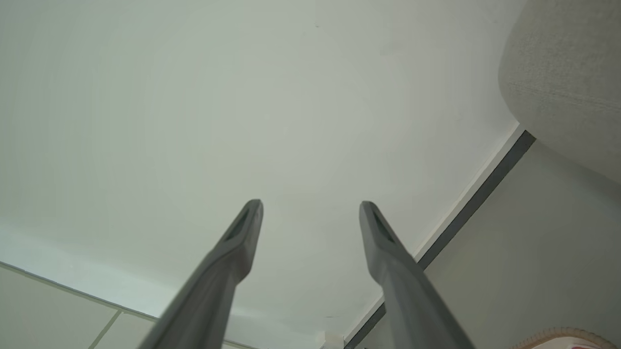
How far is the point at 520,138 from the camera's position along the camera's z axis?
58.3 cm

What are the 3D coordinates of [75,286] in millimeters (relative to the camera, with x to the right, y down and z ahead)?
(-982, 467, 972)

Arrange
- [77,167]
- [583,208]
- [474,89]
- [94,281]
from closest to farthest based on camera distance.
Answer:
[583,208] → [474,89] → [77,167] → [94,281]

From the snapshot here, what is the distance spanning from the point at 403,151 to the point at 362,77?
20.8 cm

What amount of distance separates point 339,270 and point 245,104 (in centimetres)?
60.2

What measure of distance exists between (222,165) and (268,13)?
1.252ft

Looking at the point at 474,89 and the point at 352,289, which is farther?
the point at 352,289

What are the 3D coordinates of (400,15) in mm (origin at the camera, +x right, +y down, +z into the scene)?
(181, -321, 509)

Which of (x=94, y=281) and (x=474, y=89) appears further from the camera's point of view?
(x=94, y=281)

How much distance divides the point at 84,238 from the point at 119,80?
615mm

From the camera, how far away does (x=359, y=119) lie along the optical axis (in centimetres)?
60.6

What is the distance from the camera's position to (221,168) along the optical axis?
69.3cm

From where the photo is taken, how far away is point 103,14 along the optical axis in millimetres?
548

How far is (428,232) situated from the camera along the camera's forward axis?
73.3cm

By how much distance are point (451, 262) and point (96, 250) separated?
1215 mm

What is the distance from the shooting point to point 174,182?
725 mm

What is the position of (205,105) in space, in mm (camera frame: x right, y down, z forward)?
(-258, -169, 622)

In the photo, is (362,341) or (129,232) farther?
(362,341)

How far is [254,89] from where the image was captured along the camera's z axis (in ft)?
1.956

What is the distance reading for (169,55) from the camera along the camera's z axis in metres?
0.578

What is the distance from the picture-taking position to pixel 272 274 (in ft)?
2.831

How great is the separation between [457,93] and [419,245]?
452mm

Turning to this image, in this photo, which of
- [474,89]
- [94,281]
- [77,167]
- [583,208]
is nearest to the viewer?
[583,208]
